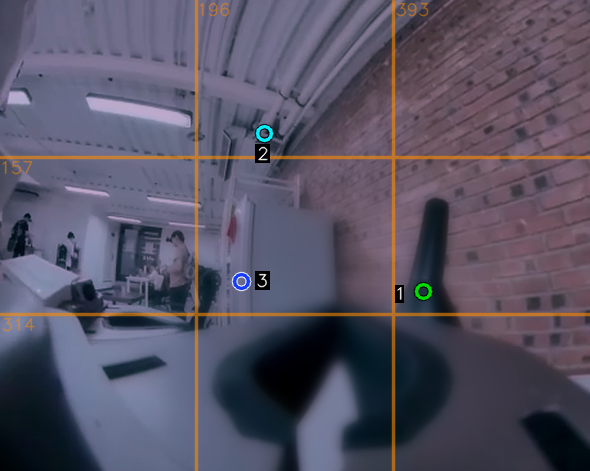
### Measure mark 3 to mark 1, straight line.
34.1 in

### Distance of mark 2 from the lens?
73.1 in

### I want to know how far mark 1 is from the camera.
8.1 in

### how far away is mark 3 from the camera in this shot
37.7 in

